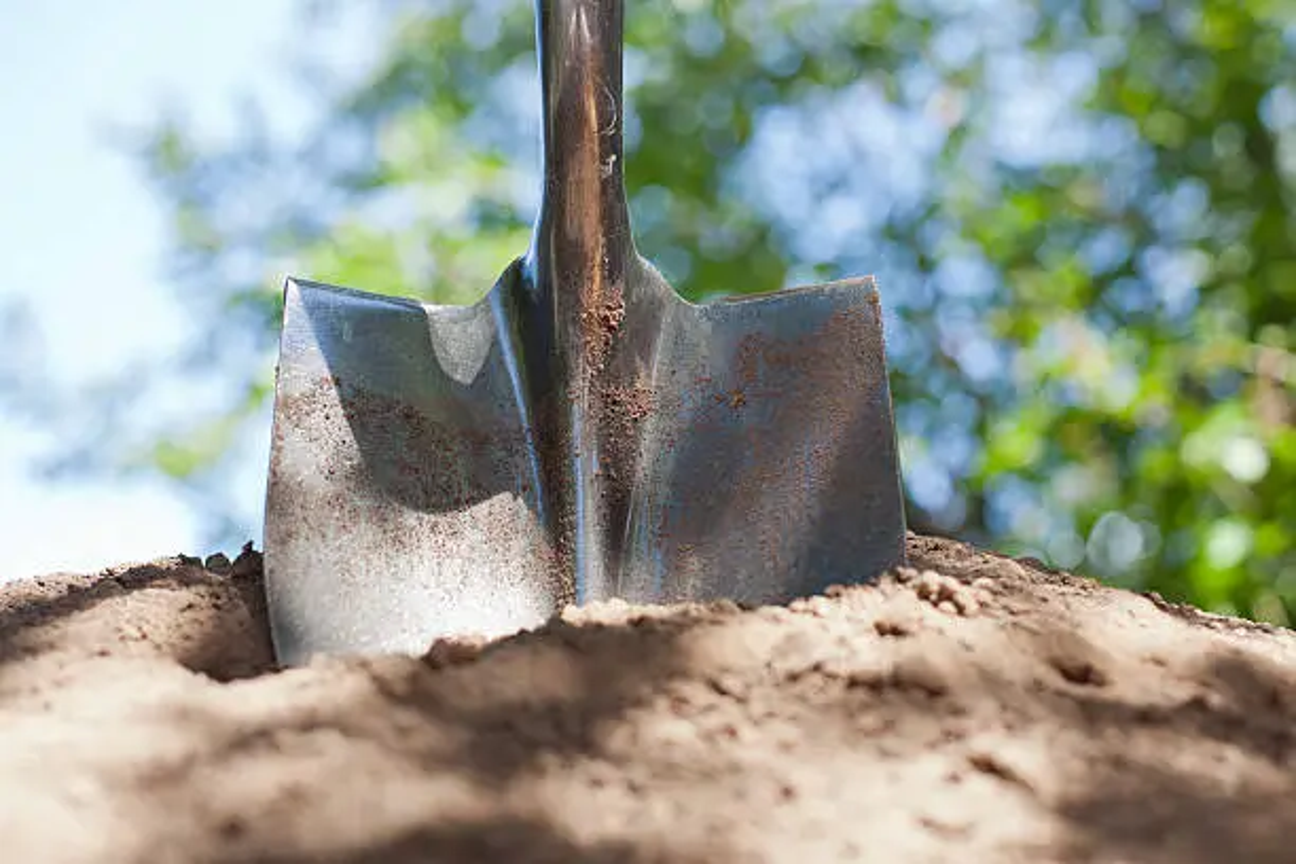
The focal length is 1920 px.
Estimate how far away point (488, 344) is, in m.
0.71
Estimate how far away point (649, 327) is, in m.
0.71
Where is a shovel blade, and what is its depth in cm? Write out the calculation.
Location: (646, 477)
Edges: (272, 490), (888, 433)
Size in pixels = √((888 - 272)² + (490 - 433)²) = 619 px
Real size ≈ 21.5 cm
Depth = focal length · real size / size in pixels = 1920 · 21.5 / 619 = 66.7 cm
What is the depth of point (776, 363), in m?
0.69
